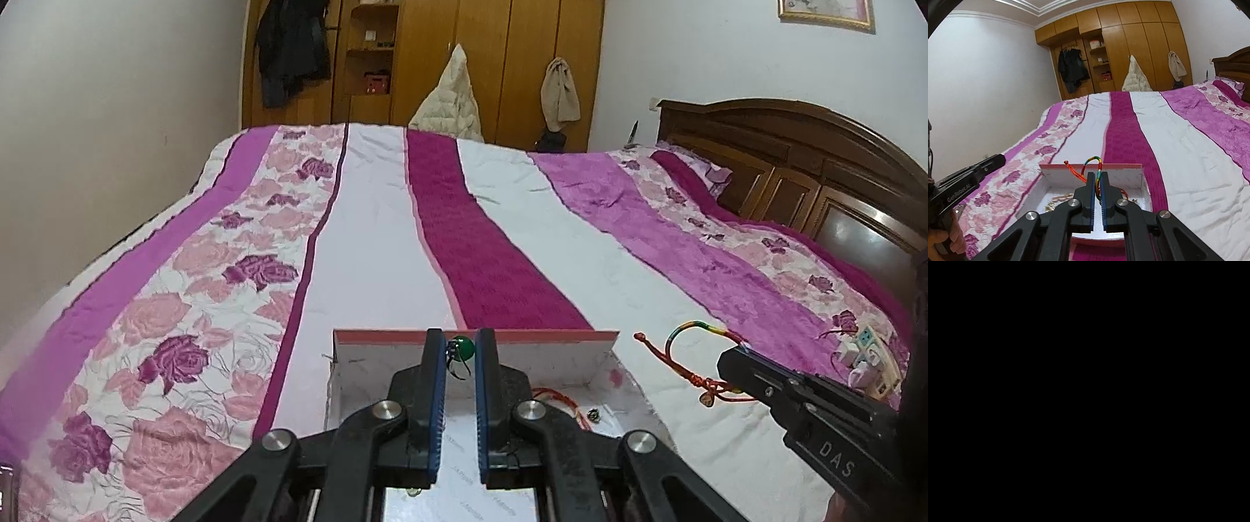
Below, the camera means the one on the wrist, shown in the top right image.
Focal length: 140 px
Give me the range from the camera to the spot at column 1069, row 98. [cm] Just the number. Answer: 332.3
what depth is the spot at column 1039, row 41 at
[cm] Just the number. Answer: 246.0
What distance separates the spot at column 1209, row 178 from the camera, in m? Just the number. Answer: 0.238
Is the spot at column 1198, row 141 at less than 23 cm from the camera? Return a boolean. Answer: false
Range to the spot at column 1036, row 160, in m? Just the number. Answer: 0.542
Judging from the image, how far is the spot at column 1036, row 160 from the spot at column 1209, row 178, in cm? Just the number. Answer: 61.1
